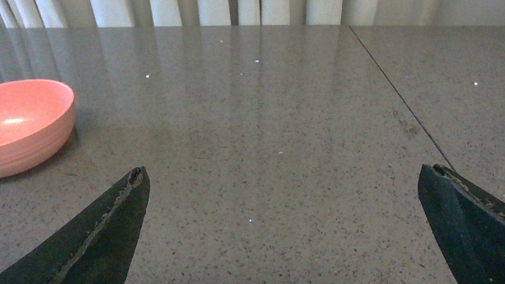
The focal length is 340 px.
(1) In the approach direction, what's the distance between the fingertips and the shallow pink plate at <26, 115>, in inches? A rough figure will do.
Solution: 10in along the approach axis.
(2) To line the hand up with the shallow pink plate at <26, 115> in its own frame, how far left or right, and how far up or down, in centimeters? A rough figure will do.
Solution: Move 26cm to the left and 14cm down.
